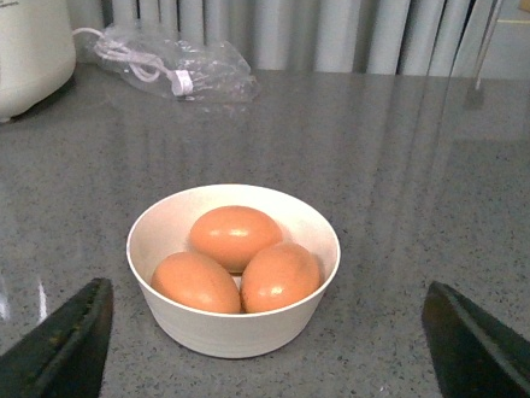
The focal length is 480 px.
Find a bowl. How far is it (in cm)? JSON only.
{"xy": [158, 233], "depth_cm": 29.3}
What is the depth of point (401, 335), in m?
0.27
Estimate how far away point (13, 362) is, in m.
0.07
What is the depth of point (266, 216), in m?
0.30
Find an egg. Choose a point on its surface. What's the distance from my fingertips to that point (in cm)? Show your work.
Where the fingertips would meet: pixel (260, 296), depth: about 10.0 cm
Egg: pixel (282, 273), depth: about 24.9 cm
Forward = object depth - fingertip depth = 24.9 - 10.0 = 14.9 cm
Right of the fingertips: about 2.3 cm
Down from the fingertips: about 2.1 cm
Straight-line distance = sqrt(forward^2 + right^2 + down^2) = sqrt(14.9^2 + 2.3^2 + 2.1^2) = 15.2 cm
